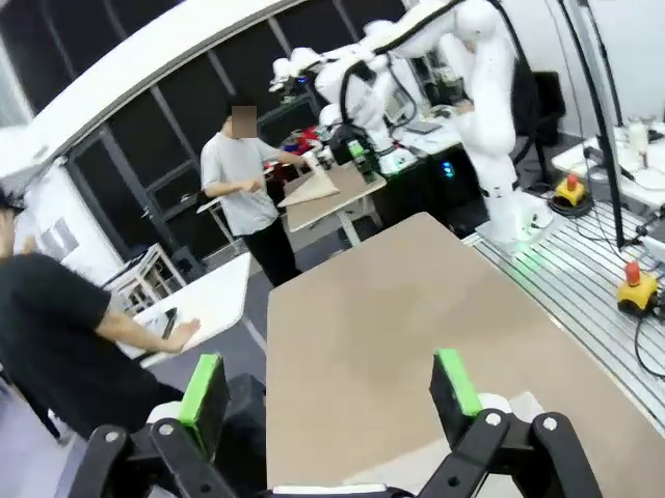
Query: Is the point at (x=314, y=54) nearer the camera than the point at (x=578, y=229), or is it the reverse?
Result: the point at (x=578, y=229)
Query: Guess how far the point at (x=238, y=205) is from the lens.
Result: approx. 2.35 m
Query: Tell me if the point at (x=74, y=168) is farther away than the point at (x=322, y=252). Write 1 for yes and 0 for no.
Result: 1
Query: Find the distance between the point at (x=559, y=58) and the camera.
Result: approx. 2.55 m
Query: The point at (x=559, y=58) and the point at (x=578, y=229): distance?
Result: approx. 2.65 m
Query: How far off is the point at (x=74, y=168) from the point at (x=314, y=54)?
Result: approx. 4.87 m
